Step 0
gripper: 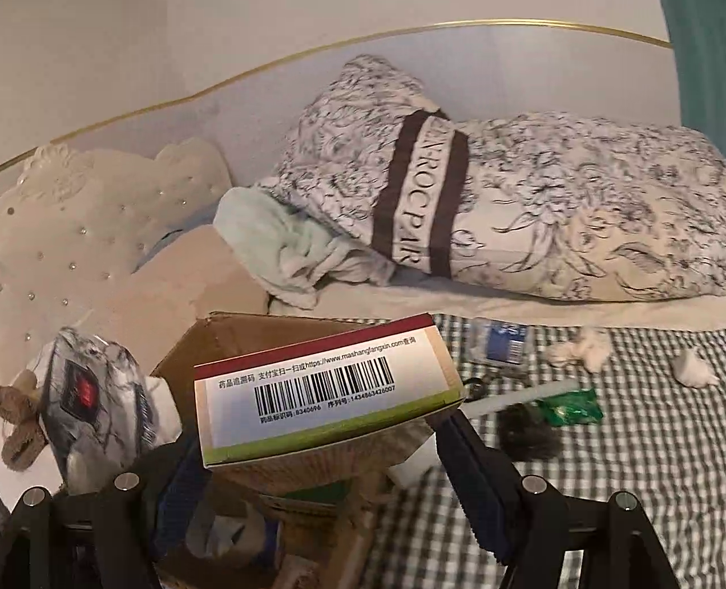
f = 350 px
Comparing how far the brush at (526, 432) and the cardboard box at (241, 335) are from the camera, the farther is the cardboard box.
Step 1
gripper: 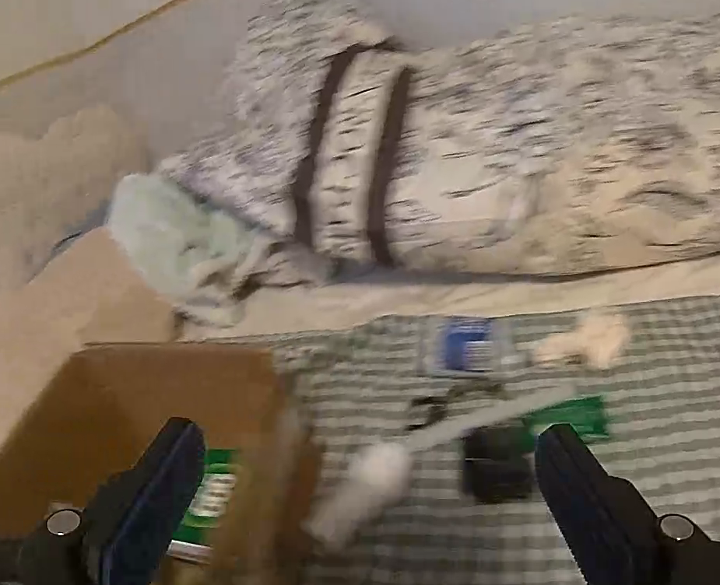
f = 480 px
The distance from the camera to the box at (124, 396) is 42.5 cm.
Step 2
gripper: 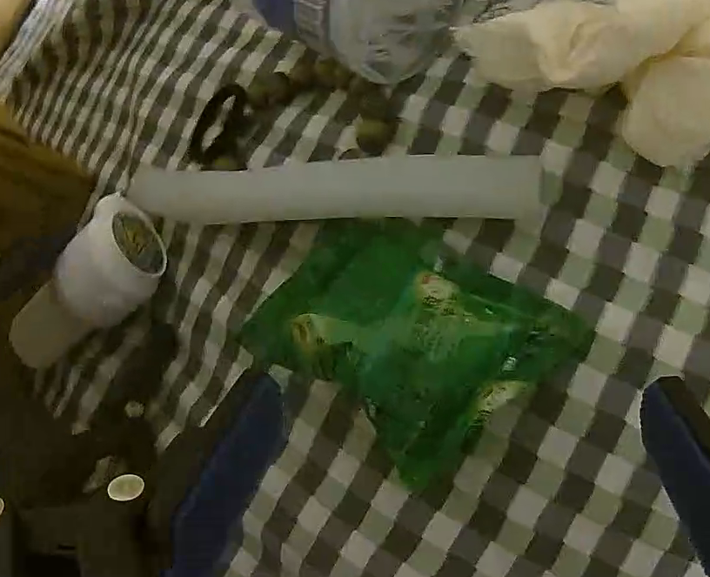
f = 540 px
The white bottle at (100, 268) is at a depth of 20.8 cm.
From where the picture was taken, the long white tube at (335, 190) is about 17.4 cm away.
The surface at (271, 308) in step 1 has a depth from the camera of 70.1 cm.
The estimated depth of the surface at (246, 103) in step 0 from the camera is 132.4 cm.
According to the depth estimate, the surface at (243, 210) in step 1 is 62.7 cm from the camera.
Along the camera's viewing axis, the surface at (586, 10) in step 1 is 96.4 cm out.
